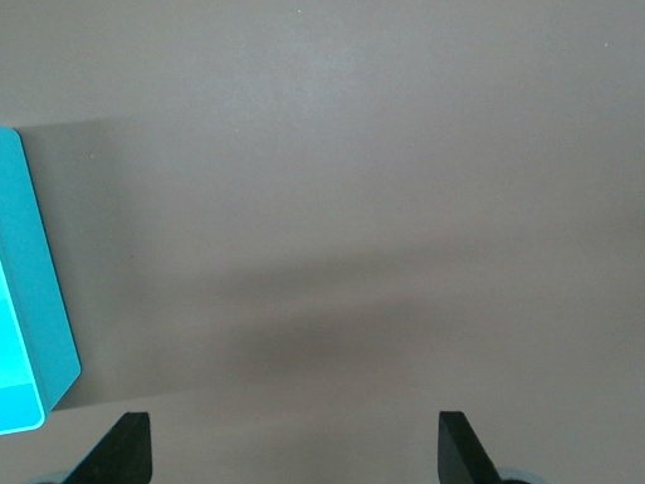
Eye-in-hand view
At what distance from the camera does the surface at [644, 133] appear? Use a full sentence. The picture puts the surface at [644, 133] at a depth of 54.8 cm.
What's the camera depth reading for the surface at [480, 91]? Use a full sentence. The camera is separated from the surface at [480, 91] by 53.7 cm.
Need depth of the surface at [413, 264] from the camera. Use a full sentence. Along the camera's viewing axis, the surface at [413, 264] is 57.6 cm out.
